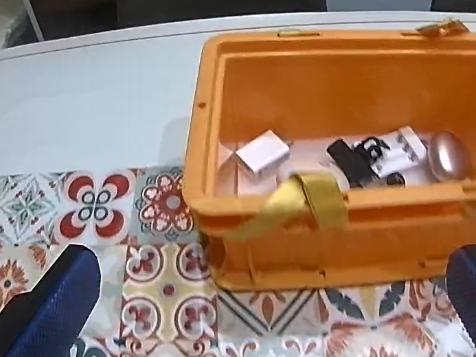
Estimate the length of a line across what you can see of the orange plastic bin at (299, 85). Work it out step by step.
Actual size ≈ 23.6 cm
Edges: (371, 31), (380, 283)
Apparent size = √((380 − 371)² + (283 − 31)²) = 252 px
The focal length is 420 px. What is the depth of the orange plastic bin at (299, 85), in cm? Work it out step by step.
Depth = focal length × actual size ÷ apparent size = 420 × 23.6 ÷ 252 = 39.3 cm
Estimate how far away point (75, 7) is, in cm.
123.0
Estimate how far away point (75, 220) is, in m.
0.424
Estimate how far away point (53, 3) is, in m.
1.211
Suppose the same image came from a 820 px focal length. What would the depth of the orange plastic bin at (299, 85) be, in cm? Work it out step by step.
Depth = focal length × actual size ÷ apparent size = 820 × 23.6 ÷ 252 = 76.8 cm
